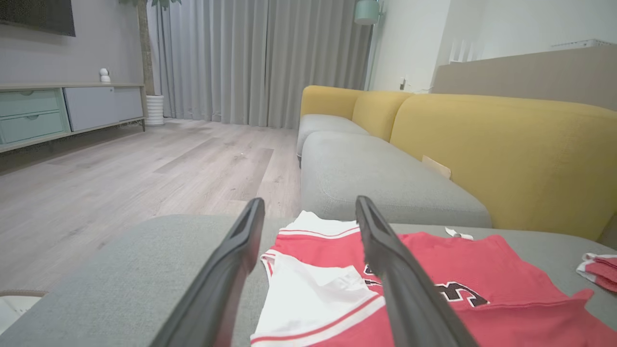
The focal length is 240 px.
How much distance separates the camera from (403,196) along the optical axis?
0.71 metres

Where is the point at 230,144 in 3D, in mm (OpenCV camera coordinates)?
(-815, -407, 2463)

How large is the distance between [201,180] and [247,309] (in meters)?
1.42

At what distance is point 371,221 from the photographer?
89mm

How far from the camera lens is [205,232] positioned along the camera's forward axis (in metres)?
0.41

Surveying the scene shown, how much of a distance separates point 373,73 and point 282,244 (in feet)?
11.22

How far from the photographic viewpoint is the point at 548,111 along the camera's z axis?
65.4 centimetres

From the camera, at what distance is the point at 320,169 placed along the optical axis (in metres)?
0.90

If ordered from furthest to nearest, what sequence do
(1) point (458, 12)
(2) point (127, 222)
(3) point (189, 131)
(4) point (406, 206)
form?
(3) point (189, 131), (1) point (458, 12), (2) point (127, 222), (4) point (406, 206)

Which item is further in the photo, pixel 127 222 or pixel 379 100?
pixel 379 100

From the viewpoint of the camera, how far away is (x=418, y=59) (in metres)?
2.01

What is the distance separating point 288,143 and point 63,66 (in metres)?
2.17

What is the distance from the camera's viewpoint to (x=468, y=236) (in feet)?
1.48

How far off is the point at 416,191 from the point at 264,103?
335.9 cm

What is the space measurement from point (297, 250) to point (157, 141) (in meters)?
2.50

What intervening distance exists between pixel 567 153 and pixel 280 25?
3.65 m

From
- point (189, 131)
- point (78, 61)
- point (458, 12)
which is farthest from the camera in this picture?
point (189, 131)

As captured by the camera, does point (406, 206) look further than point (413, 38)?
No

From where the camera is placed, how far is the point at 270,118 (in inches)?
148.11

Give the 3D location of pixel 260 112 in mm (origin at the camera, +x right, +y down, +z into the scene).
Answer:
(-758, -1125, 3719)

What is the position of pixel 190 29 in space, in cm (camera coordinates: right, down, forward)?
(-167.3, -219.0, 326.8)

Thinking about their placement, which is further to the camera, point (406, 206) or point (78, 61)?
point (78, 61)

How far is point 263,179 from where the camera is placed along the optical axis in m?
1.67
